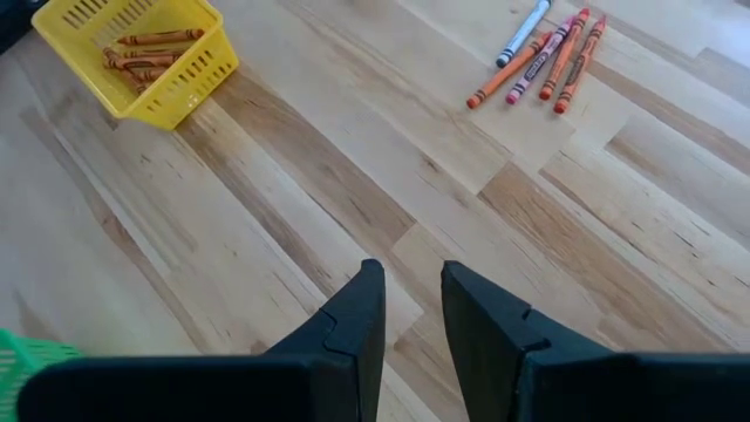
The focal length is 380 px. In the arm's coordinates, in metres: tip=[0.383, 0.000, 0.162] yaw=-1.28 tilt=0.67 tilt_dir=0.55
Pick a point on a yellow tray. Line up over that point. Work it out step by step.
Yellow tray: pixel (140, 59)
Spot straight below the gripper: (446, 303)
Error right in the picture ≈ -0.274 m
Error up in the picture ≈ 0.225 m
Picture right, in the arm's axes = (cos(yaw), sin(yaw)) = (cos(-1.28), sin(-1.28)) = (0.287, -0.958)
Picture up, in the arm's axes = (-sin(yaw), cos(yaw)) = (0.958, 0.287)
Move = error right * picture right + error up * picture up = -0.274 * (0.287, -0.958) + 0.225 * (0.958, 0.287) = (0.137, 0.327) m
New position = tip + move = (0.383, 0.000) + (0.137, 0.327) = (0.520, 0.327) m
Distance to move = sqrt(0.137^2 + 0.327^2) = 0.355 m
Lined up before the move (within 0.02 m)? 0.355 >= 0.02, so no
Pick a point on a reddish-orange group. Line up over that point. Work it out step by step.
Reddish-orange group: pixel (564, 58)
Spot straight below the gripper: (446, 303)
Error right in the picture ≈ 0.101 m
Error up in the picture ≈ 0.187 m
Picture right, in the arm's axes = (cos(yaw), sin(yaw)) = (cos(-1.28), sin(-1.28)) = (0.287, -0.958)
Picture up, in the arm's axes = (-sin(yaw), cos(yaw)) = (0.958, 0.287)
Move = error right * picture right + error up * picture up = 0.101 * (0.287, -0.958) + 0.187 * (0.958, 0.287) = (0.208, -0.043) m
New position = tip + move = (0.383, 0.000) + (0.208, -0.043) = (0.591, -0.043) m
Distance to move = sqrt(0.208^2 + (-0.043)^2) = 0.212 m
Lined up before the move (within 0.02 m)? 0.212 >= 0.02, so no
